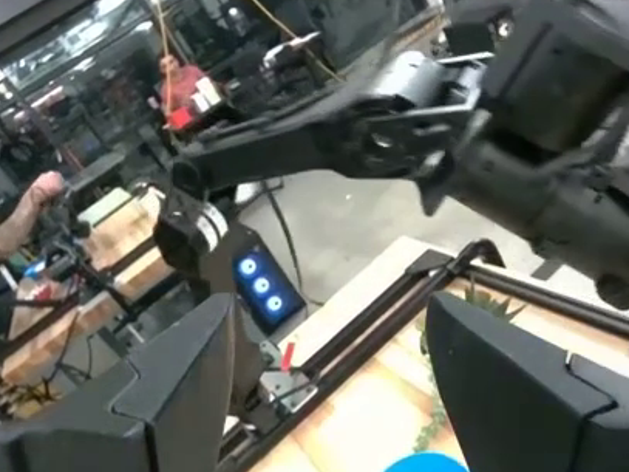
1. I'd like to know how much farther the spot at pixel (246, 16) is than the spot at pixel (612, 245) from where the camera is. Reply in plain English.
The gap is 4.34m.
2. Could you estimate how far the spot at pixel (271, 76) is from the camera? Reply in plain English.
The camera is 4.68m from the spot at pixel (271, 76).
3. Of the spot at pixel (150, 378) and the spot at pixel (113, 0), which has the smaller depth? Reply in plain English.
The spot at pixel (150, 378), by the look of it.
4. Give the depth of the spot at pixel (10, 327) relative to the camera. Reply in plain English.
About 1.70m.
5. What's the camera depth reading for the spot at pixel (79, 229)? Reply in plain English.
The depth is 1.76m.
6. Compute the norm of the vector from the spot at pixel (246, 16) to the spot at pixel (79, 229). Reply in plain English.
approx 3.50m
